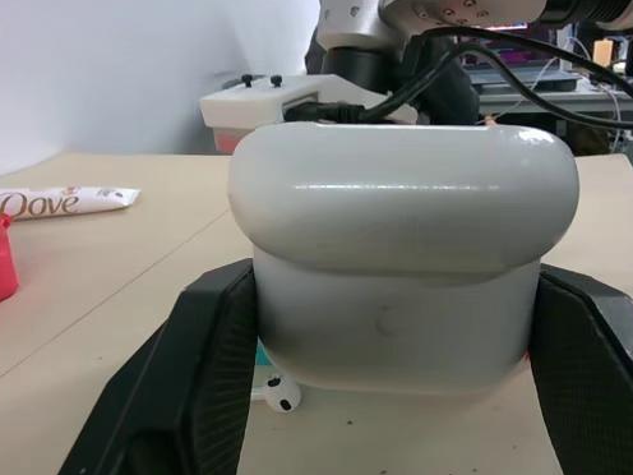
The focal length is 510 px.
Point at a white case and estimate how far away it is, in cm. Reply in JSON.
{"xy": [402, 262], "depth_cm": 7.8}
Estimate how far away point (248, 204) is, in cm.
7.9
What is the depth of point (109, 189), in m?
0.641
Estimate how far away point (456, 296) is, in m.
0.082
